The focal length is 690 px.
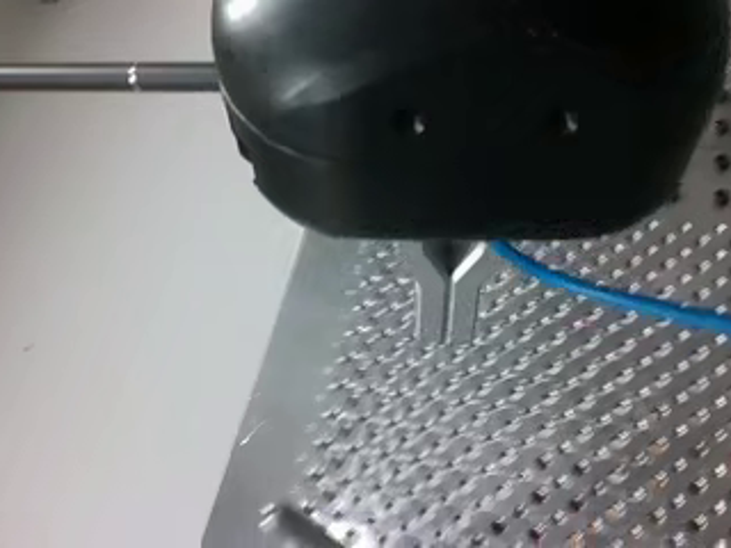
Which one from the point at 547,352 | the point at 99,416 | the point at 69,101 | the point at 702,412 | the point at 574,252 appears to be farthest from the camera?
the point at 69,101

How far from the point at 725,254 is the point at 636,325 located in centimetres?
7.4

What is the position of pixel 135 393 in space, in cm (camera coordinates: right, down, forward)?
(-16.0, 8.4, 49.0)

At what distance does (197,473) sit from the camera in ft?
1.445

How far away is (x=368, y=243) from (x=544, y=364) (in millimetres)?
156

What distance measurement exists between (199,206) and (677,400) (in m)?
0.399

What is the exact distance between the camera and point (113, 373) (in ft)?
1.662

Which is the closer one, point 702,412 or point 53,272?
point 702,412

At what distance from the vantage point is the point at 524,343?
42.8 centimetres

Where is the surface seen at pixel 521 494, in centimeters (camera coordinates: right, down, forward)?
(8.7, 12.3, 38.1)

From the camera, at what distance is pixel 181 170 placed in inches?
24.79

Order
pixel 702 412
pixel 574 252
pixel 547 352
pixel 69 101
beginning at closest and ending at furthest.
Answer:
pixel 702 412, pixel 547 352, pixel 574 252, pixel 69 101

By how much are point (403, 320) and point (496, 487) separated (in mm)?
126

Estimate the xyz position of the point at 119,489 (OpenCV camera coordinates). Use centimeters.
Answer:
(-15.7, 13.9, 45.0)

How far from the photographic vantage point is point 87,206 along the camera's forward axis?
24.87 inches

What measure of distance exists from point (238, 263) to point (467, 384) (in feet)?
0.701

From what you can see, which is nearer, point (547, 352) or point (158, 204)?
point (547, 352)

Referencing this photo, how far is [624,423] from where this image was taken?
0.387 meters

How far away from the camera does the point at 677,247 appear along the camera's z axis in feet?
1.429

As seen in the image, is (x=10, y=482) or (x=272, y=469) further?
(x=10, y=482)

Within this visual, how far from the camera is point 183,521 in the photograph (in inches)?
16.73

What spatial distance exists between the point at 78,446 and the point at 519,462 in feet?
0.970

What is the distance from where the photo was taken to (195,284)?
0.541 metres
